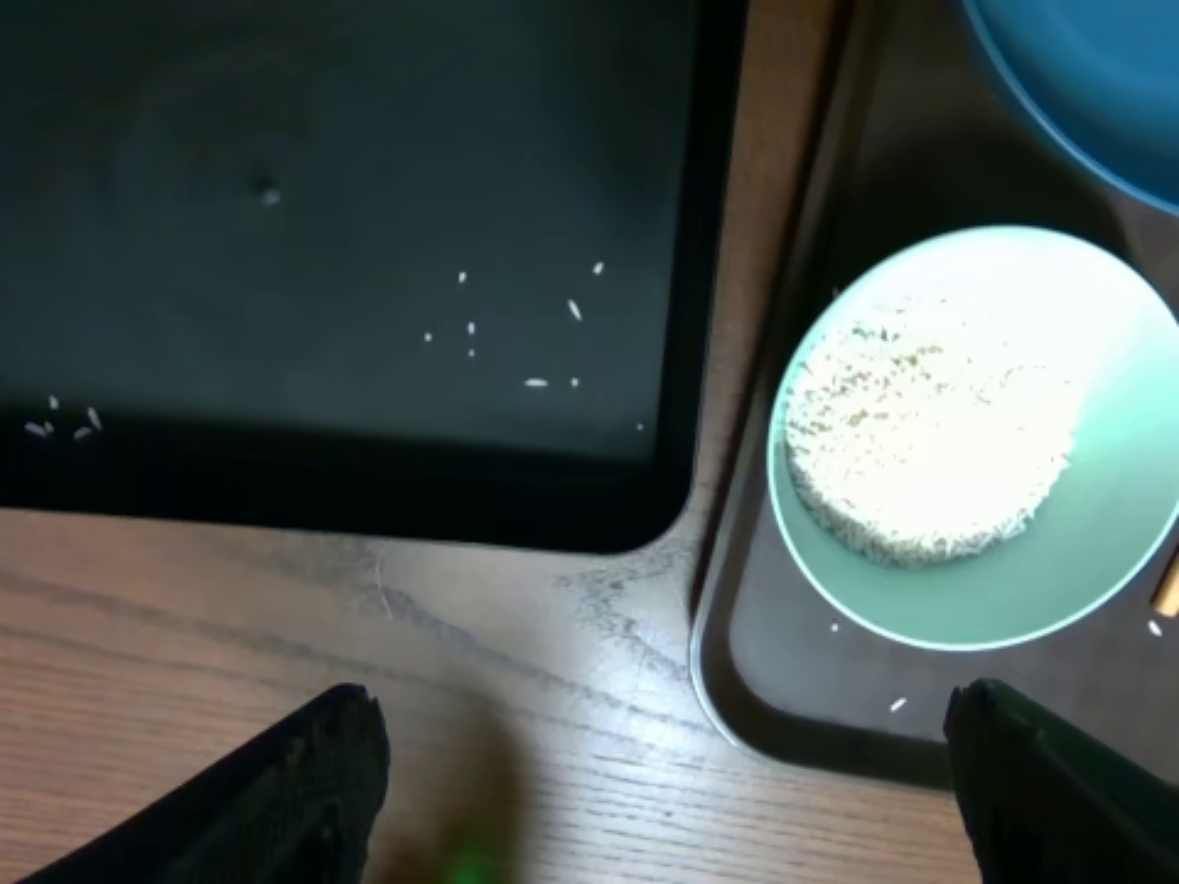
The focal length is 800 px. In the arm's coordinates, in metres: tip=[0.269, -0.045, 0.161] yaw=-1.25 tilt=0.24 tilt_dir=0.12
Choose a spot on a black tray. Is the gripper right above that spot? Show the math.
Black tray: pixel (197, 185)
Where the gripper would land: (631, 431)
Offset right in the picture ≈ -0.130 m
Offset up in the picture ≈ 0.075 m
Picture right, in the arm's axes = (cos(yaw), sin(yaw)) = (cos(-1.25), sin(-1.25)) = (0.315, -0.949)
Picture up, in the arm's axes = (-sin(yaw), cos(yaw)) = (0.949, 0.315)
Move = offset right × picture right + offset up × picture up = -0.130 × (0.315, -0.949) + 0.075 × (0.949, 0.315) = (0.030, 0.147) m
Target = tip + move = (0.269, -0.045) + (0.030, 0.147) = (0.299, 0.102) m
Distance to move = √(0.030² + 0.147²) = 0.150 m
Lined up (within 0.02 m)? 0.150 ≥ 0.02, so no
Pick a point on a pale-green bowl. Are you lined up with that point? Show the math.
Pale-green bowl: pixel (978, 602)
Where the gripper would land: (631, 431)
Offset right in the picture ≈ 0.107 m
Offset up in the picture ≈ -0.048 m
Picture right, in the arm's axes = (cos(yaw), sin(yaw)) = (cos(-1.25), sin(-1.25)) = (0.315, -0.949)
Picture up, in the arm's axes = (-sin(yaw), cos(yaw)) = (0.949, 0.315)
Move = offset right × picture right + offset up × picture up = 0.107 × (0.315, -0.949) + (-0.048) × (0.949, 0.315) = (-0.012, -0.117) m
Target = tip + move = (0.269, -0.045) + (-0.012, -0.117) = (0.257, -0.162) m
Distance to move = √((-0.012)² + (-0.117)²) = 0.118 m
Lined up (within 0.02 m)? 0.118 ≥ 0.02, so no
